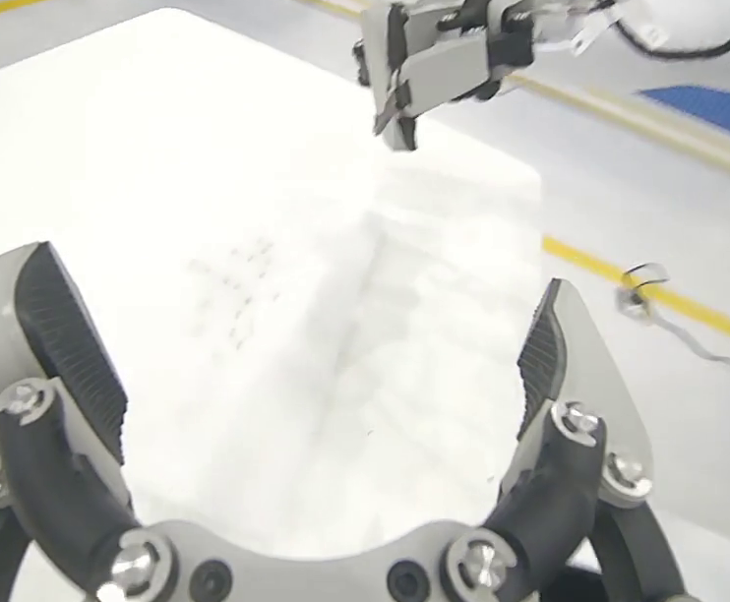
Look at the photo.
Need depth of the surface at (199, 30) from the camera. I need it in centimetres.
61.2 cm
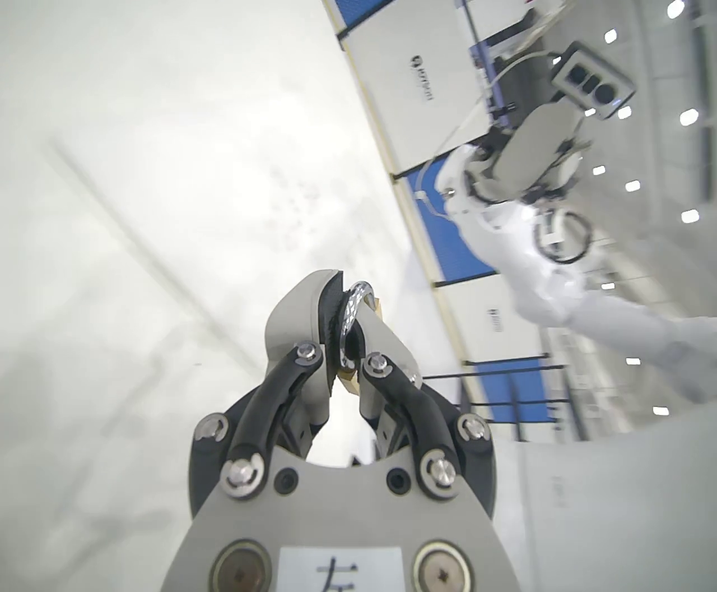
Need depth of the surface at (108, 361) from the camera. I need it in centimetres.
13.0 cm
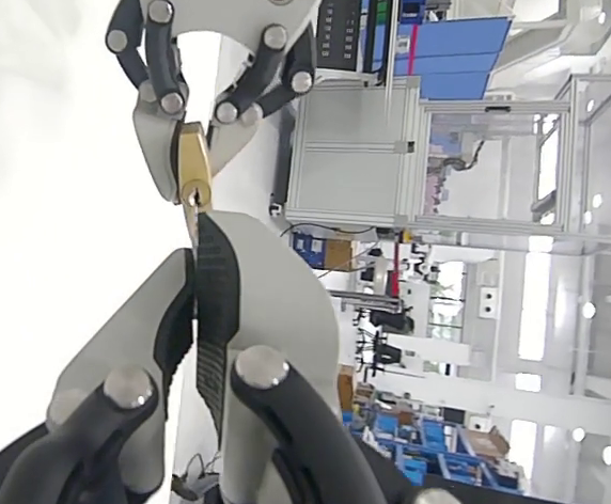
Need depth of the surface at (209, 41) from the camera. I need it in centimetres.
52.9 cm
